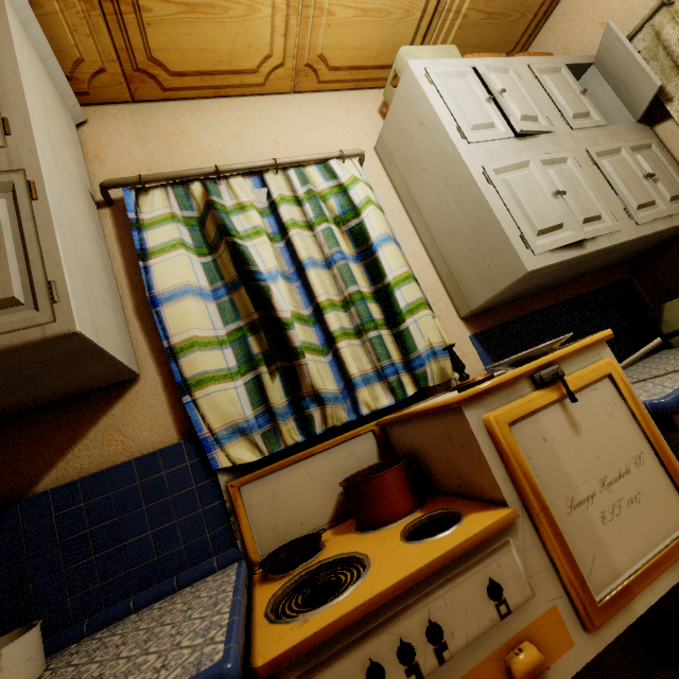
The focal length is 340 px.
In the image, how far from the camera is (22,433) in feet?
3.80

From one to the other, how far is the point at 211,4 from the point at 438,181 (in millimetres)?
1237

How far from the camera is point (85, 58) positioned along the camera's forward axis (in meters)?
1.46

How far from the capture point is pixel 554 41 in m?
2.15

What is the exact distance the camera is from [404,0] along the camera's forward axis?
1732 millimetres

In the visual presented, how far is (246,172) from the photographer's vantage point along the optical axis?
64.1 inches

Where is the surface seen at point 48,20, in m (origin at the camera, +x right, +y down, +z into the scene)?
(-1.13, -1.23, 1.31)

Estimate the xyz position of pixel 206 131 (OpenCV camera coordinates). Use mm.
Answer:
(-683, -1069, 1741)

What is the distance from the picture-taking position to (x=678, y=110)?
1667mm

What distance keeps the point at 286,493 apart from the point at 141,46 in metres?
1.99

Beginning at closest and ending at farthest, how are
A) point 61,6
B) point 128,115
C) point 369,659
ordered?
point 369,659 < point 61,6 < point 128,115

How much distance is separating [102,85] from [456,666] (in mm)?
2439

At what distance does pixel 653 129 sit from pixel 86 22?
9.10 ft

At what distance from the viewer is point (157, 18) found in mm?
1432

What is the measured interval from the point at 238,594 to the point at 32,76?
67.6 inches

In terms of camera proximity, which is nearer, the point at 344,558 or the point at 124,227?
the point at 344,558

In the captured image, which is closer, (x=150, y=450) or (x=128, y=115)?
(x=150, y=450)

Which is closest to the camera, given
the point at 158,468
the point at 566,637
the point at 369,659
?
the point at 369,659

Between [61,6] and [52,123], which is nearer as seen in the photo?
[52,123]

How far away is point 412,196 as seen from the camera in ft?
5.87

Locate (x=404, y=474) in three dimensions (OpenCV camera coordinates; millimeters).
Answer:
(209, 433, 1086)

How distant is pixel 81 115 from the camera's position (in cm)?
156

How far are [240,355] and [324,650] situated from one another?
0.96 metres
